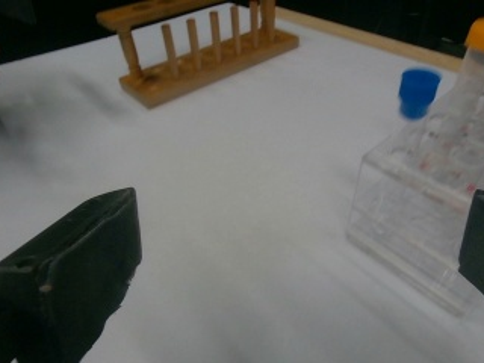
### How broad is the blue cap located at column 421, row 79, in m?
0.015 m

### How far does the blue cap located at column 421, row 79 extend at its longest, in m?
0.022 m

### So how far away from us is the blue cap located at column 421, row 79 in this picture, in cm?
14.3 cm

